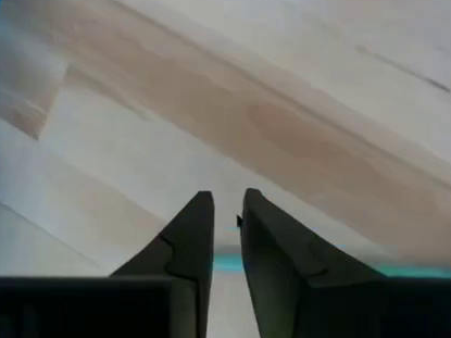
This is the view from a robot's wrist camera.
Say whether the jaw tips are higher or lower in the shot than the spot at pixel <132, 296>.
higher
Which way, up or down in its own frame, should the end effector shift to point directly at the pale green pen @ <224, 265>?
down
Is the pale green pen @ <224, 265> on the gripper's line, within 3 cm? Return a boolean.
false
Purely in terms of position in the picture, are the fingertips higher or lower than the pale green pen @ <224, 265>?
higher
